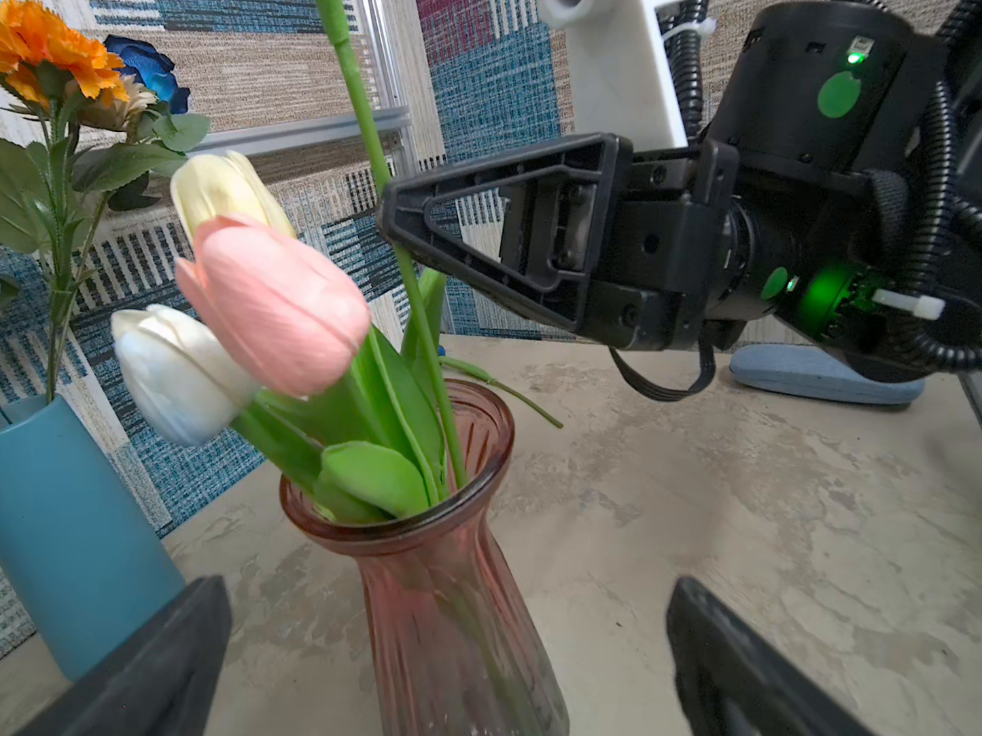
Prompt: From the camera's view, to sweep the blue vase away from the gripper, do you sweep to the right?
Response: No.

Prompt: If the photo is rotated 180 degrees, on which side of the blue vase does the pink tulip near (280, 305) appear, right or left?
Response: Left.

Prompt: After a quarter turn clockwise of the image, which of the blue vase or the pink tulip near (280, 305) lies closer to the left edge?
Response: The blue vase.

